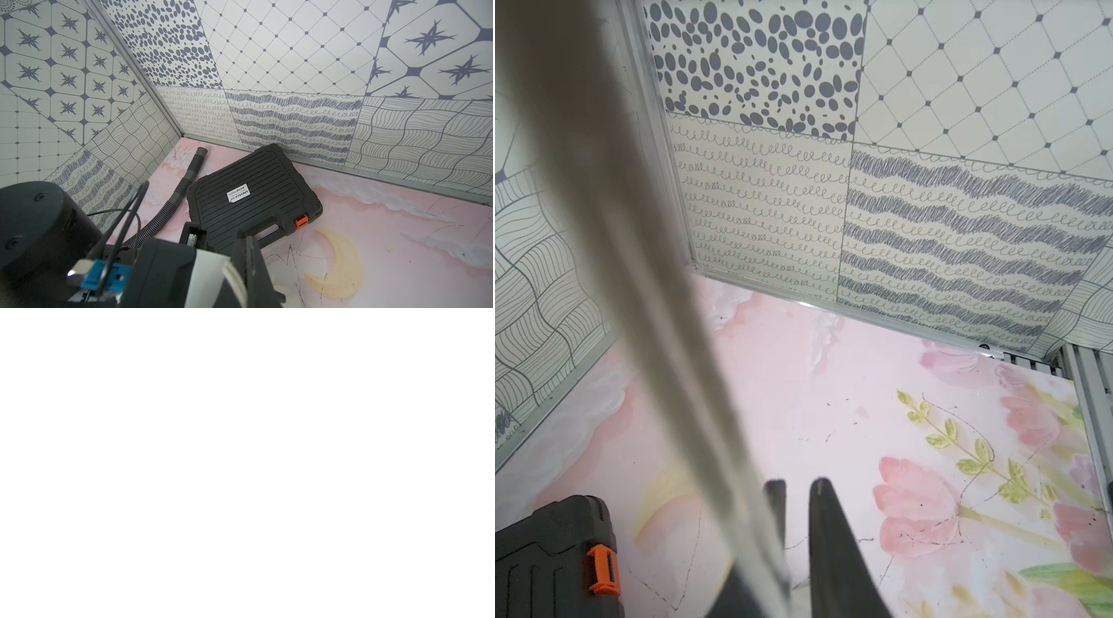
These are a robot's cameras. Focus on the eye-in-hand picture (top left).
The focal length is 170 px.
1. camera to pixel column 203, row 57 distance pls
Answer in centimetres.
54.2 centimetres
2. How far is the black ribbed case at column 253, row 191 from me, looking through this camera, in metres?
0.538 metres
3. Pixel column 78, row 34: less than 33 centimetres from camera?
no
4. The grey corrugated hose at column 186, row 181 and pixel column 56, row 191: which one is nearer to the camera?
pixel column 56, row 191
